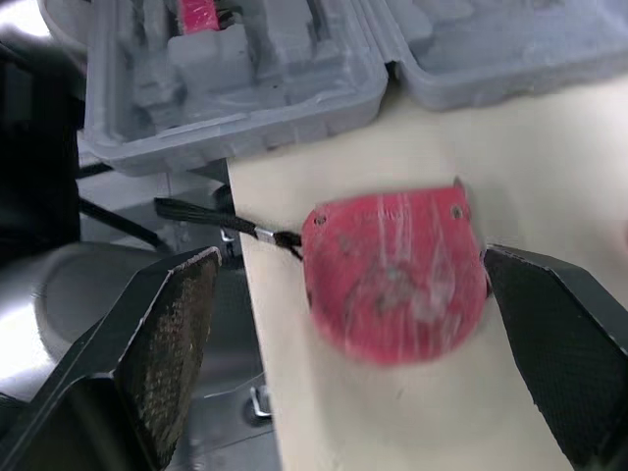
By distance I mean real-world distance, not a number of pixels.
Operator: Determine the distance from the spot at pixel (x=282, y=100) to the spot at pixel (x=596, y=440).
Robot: ~14.1 cm
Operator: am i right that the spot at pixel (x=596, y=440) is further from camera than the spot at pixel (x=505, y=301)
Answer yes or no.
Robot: No
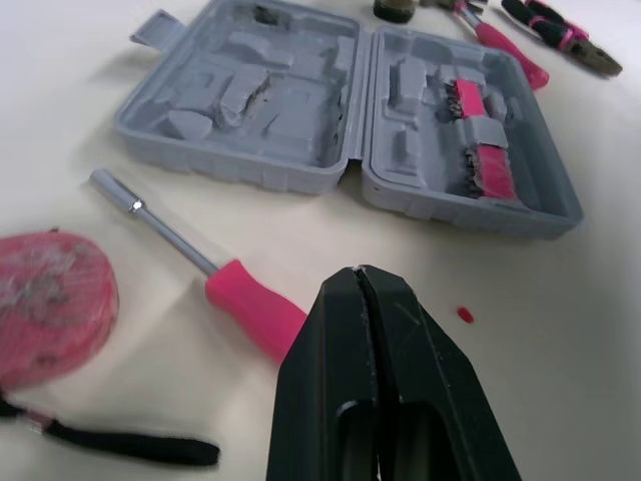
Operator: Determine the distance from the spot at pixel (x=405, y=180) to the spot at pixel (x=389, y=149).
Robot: ~3.1 cm
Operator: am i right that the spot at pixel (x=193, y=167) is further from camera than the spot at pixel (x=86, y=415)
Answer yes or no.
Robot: Yes
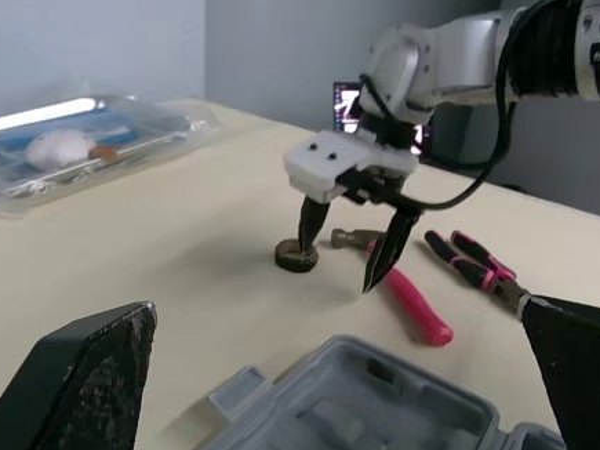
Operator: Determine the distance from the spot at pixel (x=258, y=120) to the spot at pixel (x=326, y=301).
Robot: ~56.2 cm
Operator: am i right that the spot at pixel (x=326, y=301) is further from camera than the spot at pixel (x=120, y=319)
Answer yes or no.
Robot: Yes
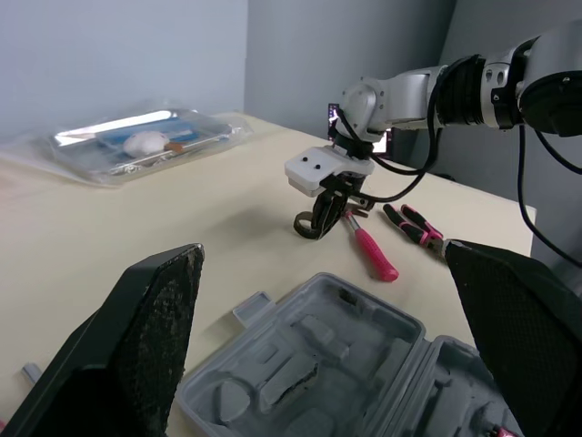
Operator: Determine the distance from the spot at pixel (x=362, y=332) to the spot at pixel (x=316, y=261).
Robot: ~11.9 cm
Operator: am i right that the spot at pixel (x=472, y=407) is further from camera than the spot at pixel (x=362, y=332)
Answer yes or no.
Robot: No
